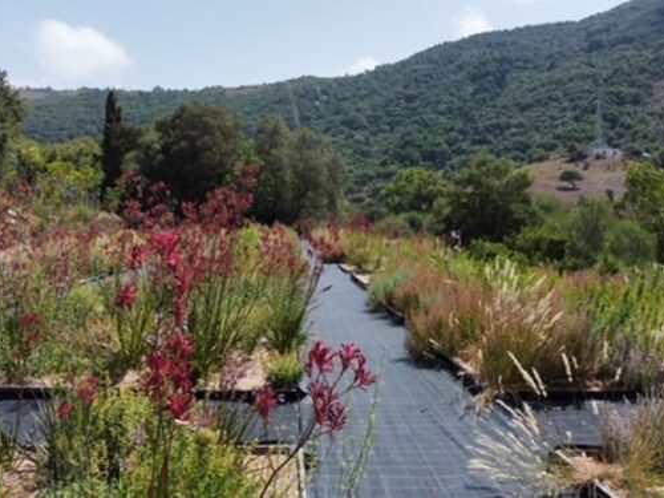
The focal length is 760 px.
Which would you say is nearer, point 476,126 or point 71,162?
point 71,162

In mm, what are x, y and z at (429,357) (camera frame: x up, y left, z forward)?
(-915, -818, 6460)

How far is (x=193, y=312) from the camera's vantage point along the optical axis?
5.24m

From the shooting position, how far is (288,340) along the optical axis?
6.16 m

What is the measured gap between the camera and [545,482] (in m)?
3.49

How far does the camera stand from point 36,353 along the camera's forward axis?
5.29 metres

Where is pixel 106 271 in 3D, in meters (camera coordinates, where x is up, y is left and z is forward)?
(-0.24, 2.39, 8.02)

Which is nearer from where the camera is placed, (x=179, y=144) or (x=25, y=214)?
(x=25, y=214)

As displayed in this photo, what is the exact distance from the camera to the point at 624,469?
3536mm

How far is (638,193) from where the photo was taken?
3393 centimetres

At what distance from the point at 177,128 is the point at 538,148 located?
32909 mm

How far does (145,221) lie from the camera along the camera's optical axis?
5.49 m

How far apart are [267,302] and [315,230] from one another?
12013 mm

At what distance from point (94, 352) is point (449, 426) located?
245 centimetres

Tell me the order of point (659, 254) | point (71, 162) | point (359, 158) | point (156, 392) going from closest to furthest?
point (156, 392) < point (659, 254) < point (71, 162) < point (359, 158)

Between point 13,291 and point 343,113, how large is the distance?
5417 centimetres

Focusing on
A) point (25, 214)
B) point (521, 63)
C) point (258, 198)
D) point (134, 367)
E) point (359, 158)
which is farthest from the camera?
point (521, 63)

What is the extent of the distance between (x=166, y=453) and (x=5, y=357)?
3689mm

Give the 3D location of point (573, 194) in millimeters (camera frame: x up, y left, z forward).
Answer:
(3353, -14815, 47725)

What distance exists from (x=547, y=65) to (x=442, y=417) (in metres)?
63.0

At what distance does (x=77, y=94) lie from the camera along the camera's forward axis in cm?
7497

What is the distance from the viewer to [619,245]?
31.3 m

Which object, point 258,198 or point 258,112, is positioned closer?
point 258,198
